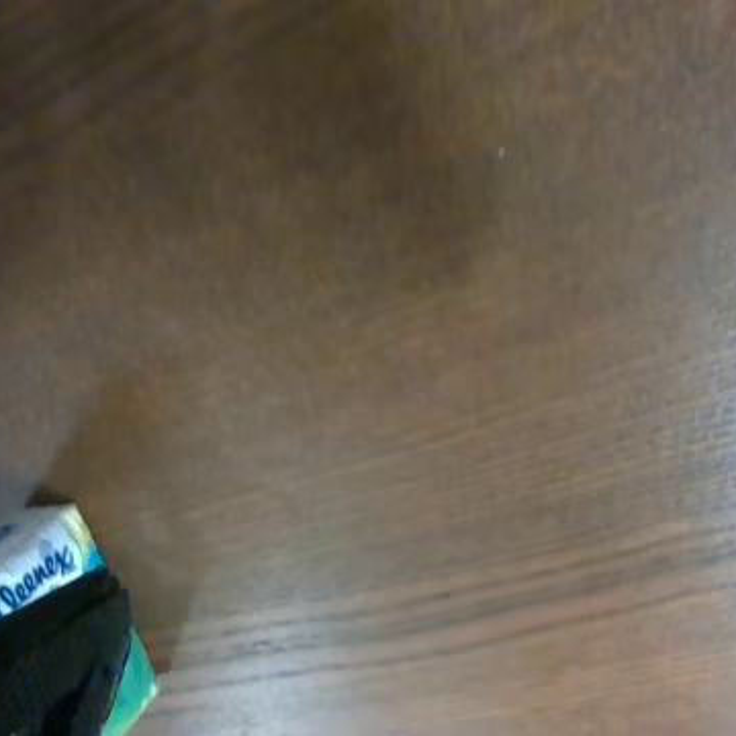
How far must the end effector move forward until its tips are level with the Kleenex tissue pack at 33,555? Tell me briefly.
Answer: About 74 mm.
The Kleenex tissue pack at 33,555 - right of the hand or not? Write 1 for yes and 0 for no.
Answer: 0
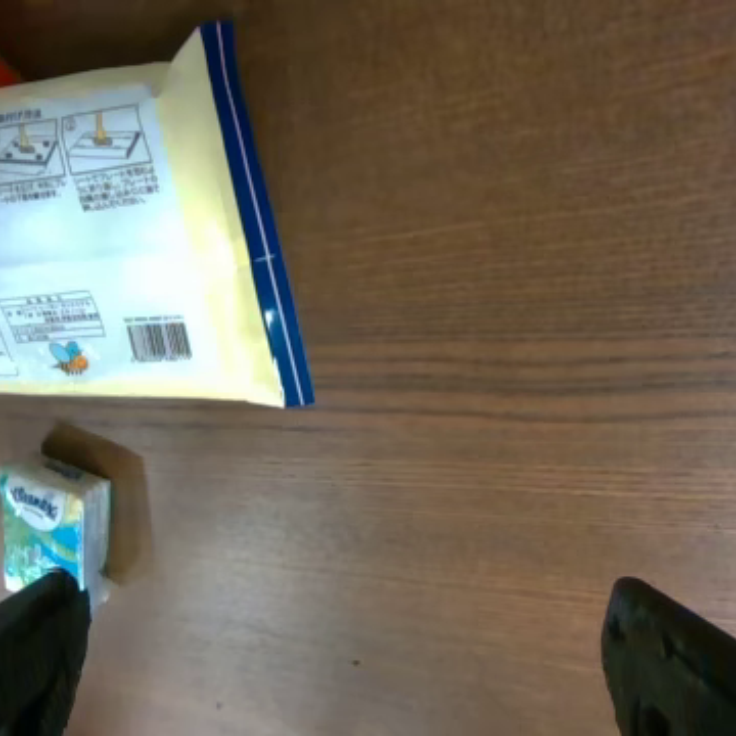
How far must the end effector move forward until its tips are level with the wipes pack at 17,232? Tell me briefly.
Answer: About 169 mm.
The wipes pack at 17,232 - right of the hand or not? Write 1 for yes and 0 for no.
Answer: 0
